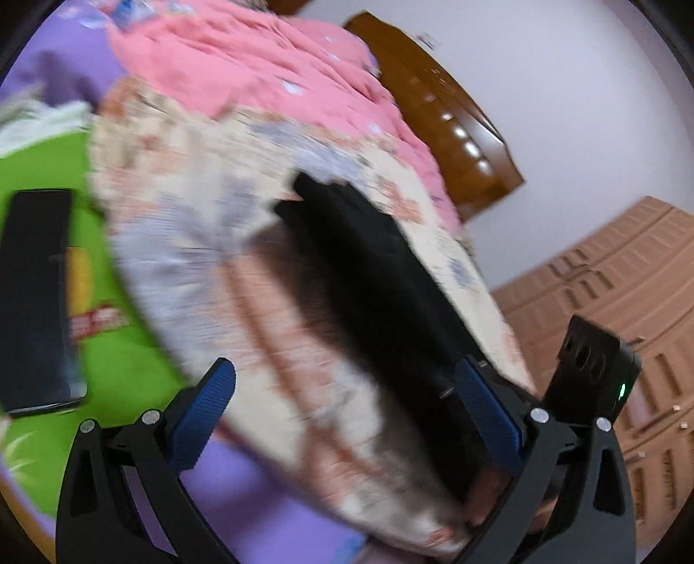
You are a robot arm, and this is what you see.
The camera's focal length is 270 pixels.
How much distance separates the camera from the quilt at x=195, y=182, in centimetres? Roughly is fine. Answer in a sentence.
In camera coordinates, the quilt at x=195, y=182 has a depth of 17 centimetres.
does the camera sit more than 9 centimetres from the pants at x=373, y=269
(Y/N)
Y
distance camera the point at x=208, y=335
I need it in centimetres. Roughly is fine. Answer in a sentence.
In this image, the depth of the point at x=208, y=335 is roughly 14 centimetres.
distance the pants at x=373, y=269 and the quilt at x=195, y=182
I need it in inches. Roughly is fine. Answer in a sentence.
The vector from the pants at x=373, y=269 to the quilt at x=195, y=182 has a length of 6 inches.
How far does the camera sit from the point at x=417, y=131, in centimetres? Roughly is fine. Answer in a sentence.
In camera coordinates, the point at x=417, y=131 has a depth of 153 centimetres.
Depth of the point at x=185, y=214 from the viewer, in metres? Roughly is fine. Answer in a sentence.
The point at x=185, y=214 is at a depth of 0.15 metres.
